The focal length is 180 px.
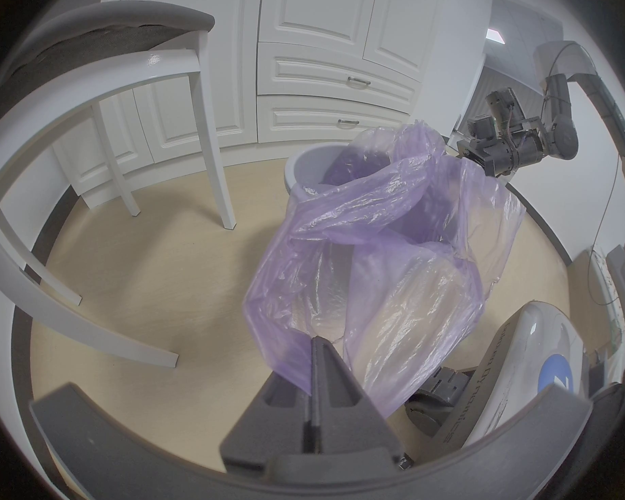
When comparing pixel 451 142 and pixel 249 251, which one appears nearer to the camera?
pixel 249 251

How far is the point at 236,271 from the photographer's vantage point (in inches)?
14.24

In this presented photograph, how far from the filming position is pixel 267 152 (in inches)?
25.80

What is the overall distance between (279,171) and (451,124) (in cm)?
242.1

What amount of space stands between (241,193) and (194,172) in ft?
0.91

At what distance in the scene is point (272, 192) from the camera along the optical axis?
0.55 meters

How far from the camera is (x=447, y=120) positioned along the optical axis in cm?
146.2

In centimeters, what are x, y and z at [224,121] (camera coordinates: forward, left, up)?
(48.5, 30.4, 44.6)

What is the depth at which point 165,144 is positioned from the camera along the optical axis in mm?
437

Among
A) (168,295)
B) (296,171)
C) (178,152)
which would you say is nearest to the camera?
(296,171)

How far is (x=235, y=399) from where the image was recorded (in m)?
0.22

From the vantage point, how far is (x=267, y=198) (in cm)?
52.5

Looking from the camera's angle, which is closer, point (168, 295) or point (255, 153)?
point (168, 295)

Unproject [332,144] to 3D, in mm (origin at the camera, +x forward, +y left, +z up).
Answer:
(228, -29, 150)

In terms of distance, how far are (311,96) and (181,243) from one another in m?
0.67

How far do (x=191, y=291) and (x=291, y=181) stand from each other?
321mm

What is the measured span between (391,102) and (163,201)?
104.5 cm

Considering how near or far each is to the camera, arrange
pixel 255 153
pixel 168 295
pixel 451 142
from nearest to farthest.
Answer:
pixel 168 295 → pixel 255 153 → pixel 451 142

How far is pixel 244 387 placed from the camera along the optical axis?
0.762 ft

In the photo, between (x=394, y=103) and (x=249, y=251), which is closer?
(x=249, y=251)

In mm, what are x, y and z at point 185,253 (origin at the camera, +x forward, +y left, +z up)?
(368, 306, -8)

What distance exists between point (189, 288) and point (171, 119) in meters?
0.55

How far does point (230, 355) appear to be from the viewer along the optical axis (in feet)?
0.85
